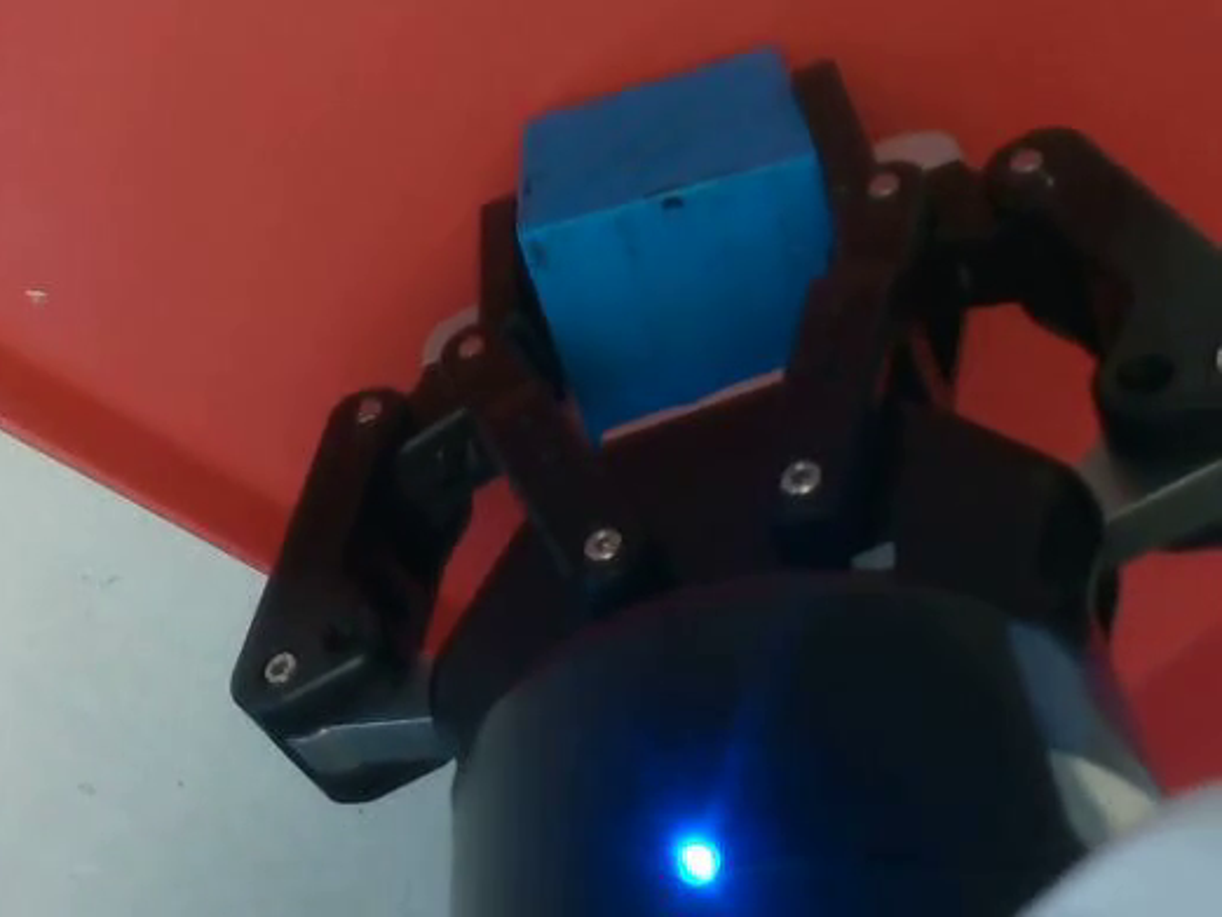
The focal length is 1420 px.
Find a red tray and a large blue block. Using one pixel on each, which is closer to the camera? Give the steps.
Red tray: at (130, 97), depth ≈ 28.0 cm
Large blue block: at (636, 223), depth ≈ 21.2 cm
Comparison: 21.2 < 28.0
Answer: large blue block
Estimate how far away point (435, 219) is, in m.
0.290
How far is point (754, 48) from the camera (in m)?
0.267
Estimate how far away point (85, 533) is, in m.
0.341
